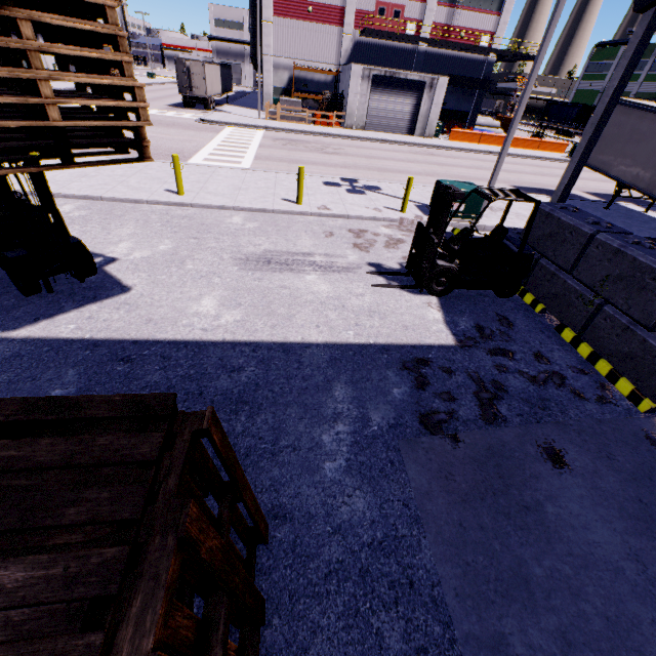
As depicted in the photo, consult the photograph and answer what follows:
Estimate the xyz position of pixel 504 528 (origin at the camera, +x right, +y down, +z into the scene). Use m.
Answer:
(1.86, 2.10, 3.45)

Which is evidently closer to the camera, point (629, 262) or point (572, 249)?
point (629, 262)

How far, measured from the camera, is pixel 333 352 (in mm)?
5590

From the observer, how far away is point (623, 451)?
13.4 ft

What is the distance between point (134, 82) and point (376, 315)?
16.4 feet

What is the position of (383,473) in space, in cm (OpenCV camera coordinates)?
(67, 174, 393)

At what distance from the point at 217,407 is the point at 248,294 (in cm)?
290

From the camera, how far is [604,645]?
2.73 meters

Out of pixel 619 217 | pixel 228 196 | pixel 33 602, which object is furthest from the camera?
pixel 619 217

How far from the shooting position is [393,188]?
578 inches

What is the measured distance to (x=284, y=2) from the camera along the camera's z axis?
103 feet

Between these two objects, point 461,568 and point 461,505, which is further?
point 461,505

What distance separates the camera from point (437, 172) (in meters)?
20.1

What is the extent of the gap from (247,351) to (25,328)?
3547 mm

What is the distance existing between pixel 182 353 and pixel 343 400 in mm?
2639

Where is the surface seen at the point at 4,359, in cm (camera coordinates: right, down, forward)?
(-463, 45, 470)

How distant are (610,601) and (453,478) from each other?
5.13ft

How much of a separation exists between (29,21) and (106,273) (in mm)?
4501

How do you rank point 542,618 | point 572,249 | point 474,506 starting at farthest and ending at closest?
point 572,249 → point 474,506 → point 542,618

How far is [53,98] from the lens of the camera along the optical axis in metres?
3.26

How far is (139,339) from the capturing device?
5320 mm

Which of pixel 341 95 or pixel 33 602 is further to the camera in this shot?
pixel 341 95

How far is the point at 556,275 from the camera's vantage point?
7.32 meters
